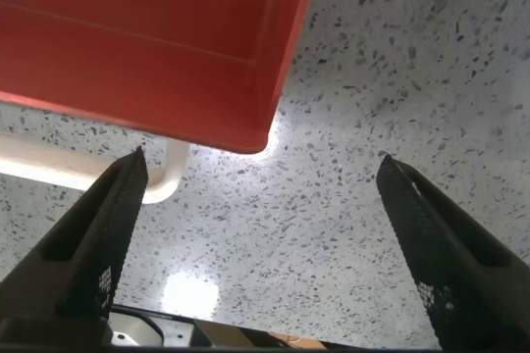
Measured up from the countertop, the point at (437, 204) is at 0.063 m.
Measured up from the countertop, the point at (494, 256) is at 0.082 m.
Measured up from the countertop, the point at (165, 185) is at 0.038 m.
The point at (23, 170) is 0.037 m above the countertop.
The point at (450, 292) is 0.085 m above the countertop.
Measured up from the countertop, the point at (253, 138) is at 0.064 m.
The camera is 0.139 m above the countertop.
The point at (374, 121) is 0.000 m above the countertop.
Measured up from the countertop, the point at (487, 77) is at 0.000 m.
